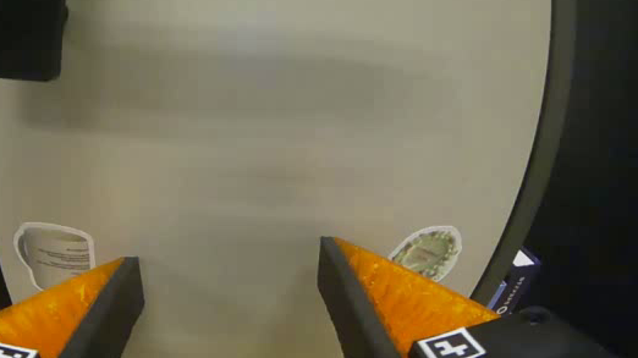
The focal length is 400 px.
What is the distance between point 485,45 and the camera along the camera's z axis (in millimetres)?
158

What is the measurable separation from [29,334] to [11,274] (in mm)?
107

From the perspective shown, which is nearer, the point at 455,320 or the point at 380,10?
the point at 455,320

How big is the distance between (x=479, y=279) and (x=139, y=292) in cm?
18.5

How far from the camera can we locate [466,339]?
8.6 cm

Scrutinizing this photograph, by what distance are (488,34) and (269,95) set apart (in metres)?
0.104

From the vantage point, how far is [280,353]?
207 mm

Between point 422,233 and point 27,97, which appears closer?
point 27,97

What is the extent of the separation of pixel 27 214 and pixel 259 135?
0.113m

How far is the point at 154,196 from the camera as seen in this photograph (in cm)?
15.0

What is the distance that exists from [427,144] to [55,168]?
15.8 cm

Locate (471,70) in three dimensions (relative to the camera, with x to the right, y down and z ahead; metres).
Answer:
(0.070, -0.049, 0.161)

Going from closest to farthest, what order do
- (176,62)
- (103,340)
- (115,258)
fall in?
(103,340) → (176,62) → (115,258)

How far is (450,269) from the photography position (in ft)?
0.684

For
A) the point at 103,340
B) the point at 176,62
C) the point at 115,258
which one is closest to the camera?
the point at 103,340

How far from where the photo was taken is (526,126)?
0.596ft

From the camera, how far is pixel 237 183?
0.510 ft

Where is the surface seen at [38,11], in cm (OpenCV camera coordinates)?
(-8.5, -5.5, 8.7)

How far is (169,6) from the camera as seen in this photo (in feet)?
0.392

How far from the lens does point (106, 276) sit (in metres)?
0.132

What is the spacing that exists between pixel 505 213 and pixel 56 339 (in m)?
0.208

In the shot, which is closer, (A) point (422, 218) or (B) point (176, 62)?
(B) point (176, 62)

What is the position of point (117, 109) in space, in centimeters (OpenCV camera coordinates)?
(-7.5, -2.8, 13.1)
